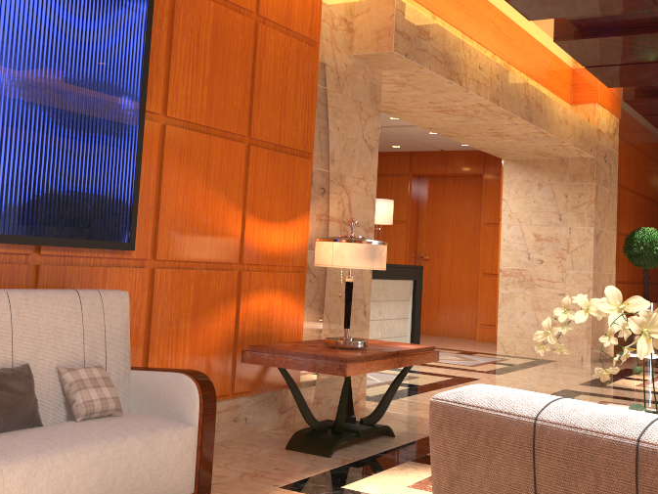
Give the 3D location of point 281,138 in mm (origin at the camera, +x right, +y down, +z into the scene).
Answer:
(-321, -727, 5761)

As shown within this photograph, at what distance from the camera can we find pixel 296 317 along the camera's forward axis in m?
6.02

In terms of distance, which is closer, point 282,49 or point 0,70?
point 0,70

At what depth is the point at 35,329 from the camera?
12.2ft

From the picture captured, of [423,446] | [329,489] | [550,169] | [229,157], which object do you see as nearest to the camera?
[329,489]

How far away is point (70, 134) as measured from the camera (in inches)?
163

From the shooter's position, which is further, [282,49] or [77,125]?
[282,49]

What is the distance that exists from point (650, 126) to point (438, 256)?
5480mm

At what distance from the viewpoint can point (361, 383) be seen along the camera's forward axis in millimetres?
6956

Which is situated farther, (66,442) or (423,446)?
(423,446)

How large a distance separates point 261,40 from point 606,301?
3.50 meters

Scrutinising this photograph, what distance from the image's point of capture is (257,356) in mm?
5173

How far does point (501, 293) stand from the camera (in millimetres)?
12340

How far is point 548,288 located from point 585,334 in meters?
0.78

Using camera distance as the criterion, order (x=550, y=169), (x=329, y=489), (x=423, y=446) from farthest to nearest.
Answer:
(x=550, y=169) > (x=423, y=446) > (x=329, y=489)

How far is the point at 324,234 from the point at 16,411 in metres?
3.24

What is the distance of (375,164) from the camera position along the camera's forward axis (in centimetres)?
703

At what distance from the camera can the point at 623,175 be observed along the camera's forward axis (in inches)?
575

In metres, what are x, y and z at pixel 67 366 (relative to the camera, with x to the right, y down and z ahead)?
(-1.15, 0.52, 3.85)

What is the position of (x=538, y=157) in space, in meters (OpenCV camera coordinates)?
(2.89, -1.24, 11.93)

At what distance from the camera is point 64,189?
4114mm

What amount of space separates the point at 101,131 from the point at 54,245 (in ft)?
2.06

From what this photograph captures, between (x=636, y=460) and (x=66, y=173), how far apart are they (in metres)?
3.53
